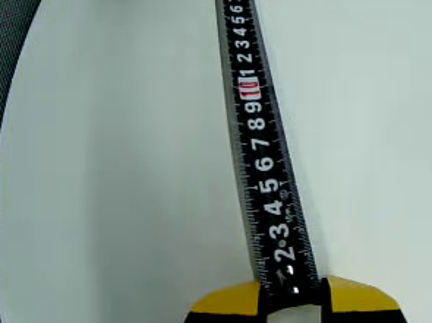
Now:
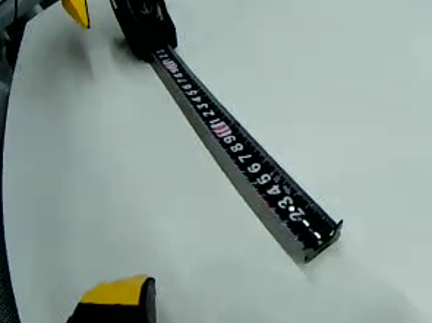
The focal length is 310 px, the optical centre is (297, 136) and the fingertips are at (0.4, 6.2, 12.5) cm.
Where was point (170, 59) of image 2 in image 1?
out of view
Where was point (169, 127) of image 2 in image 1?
[201, 43]
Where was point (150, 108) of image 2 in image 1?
[193, 14]
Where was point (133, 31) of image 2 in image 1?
out of view
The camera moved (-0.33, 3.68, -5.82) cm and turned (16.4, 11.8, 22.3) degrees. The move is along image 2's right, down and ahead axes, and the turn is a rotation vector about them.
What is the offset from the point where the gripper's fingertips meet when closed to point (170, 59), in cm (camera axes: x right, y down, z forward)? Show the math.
Same point in image 1: out of view, so can't triangulate
Estimated depth ≈ 25.9 cm
Right of the camera ≈ -11.5 cm
Down from the camera ≈ -7.1 cm
From the fingertips = (right, down, depth) − fingertips = (-11.5, -7.1, 25.9) − (0.4, 6.2, 12.5) = (-11.9, -13.3, 13.4) cm
Between the fingers? no
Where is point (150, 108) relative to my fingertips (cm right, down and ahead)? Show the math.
Same point in image 1: (193, 14)
Lens distortion: large, but it has little effect on this depth
Corrected for the turn = (193, 14) rotated by (-16.4, -11.8, -22.3) degrees = (99, 162)
Parallax in y = 162 − 108 = 54 px
Pixels from centre = 162 − 136 = 26 px
Depth = (focal length × move down − pixels from centre × move ahead) / parallax = (310 × 3.68 − 26 × (-5.82)) / 54 = (1140.8 − (-151.32)) / 54 = 1292.12 / 54 = 23.9 cm
Right of the camera ≈ -12.4 cm
Down from the camera ≈ -2.4 cm
From the fingertips = (right, down, depth) − fingertips = (-12.4, -2.4, 23.9) − (0.4, 6.2, 12.5) = (-12.8, -8.6, 11.4) cm
Between the fingers? no
